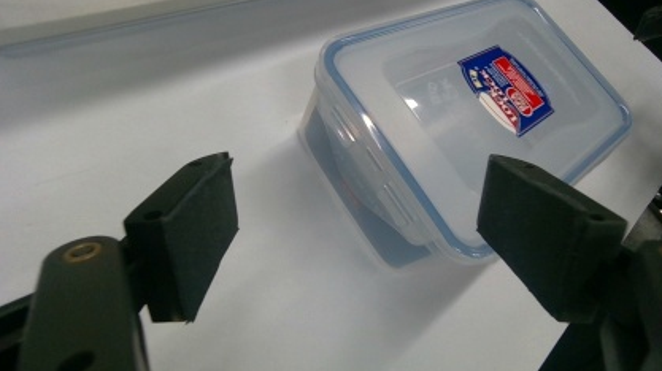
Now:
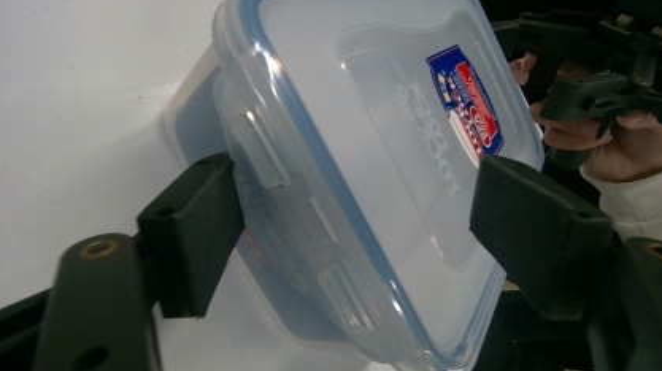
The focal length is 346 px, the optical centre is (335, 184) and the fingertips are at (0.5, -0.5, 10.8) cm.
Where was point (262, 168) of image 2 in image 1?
[345, 141]
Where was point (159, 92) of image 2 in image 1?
[296, 117]
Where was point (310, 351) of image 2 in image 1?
[402, 278]
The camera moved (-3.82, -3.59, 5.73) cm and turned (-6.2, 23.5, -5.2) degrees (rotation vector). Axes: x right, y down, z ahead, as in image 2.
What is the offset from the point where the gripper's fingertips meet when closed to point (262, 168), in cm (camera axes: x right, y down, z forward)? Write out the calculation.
In image 1: (345, 141)
Lens distortion: small
Without the rotation = (345, 141) rotated by (6.2, -23.5, 5.2) degrees = (201, 91)
Disparity in y = 91 − 168 = -77 px
Pixels from centre = 91 − 184 = -93 px
Depth = (focal length × move down − pixels from centre × move ahead) ÷ disparity = (346 × (-3.59) − (-93) × 5.73) ÷ (-77) = (-1242.14 − (-532.89)) ÷ (-77) = -709.25 ÷ (-77) = 9.2 cm
Right of the camera = (x − centre x) × depth ÷ focal length = (262 − 335) × 9.2 ÷ 346 = -1.9 cm
Down from the camera = (y − centre y) × depth ÷ focal length = (168 − 184) × 9.2 ÷ 346 = -0.4 cm
From the fingertips = (right, down, depth) − fingertips = (-1.9, -0.4, 9.2) − (0.5, -0.5, 10.8) = (-2.4, 0.1, -1.6) cm
Is that point where the fingertips would close? maybe
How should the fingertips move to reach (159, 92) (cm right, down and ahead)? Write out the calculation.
In image 1: (296, 117)
Lens distortion: small
Without the rotation = (296, 117) rotated by (6.2, -23.5, 5.2) degrees = (142, 53)
Disparity in y = 53 − 92 = -39 px
Pixels from centre = 53 − 184 = -131 px
Depth = (focal length × move down − pixels from centre × move ahead) ÷ disparity = (346 × (-3.59) − (-131) × 5.73) ÷ (-39) = (-1242.14 − (-750.63)) ÷ (-39) = -491.51 ÷ (-39) = 12.6 cm
Right of the camera = (x − centre x) × depth ÷ focal length = (159 − 335) × 12.6 ÷ 346 = -6.4 cm
Down from the camera = (y − centre y) × depth ÷ focal length = (92 − 184) × 12.6 ÷ 346 = -3.4 cm
From the fingertips = (right, down, depth) − fingertips = (-6.4, -3.4, 12.6) − (0.5, -0.5, 10.8) = (-6.9, -2.9, 1.8) cm
Is that point where the fingertips would close? no
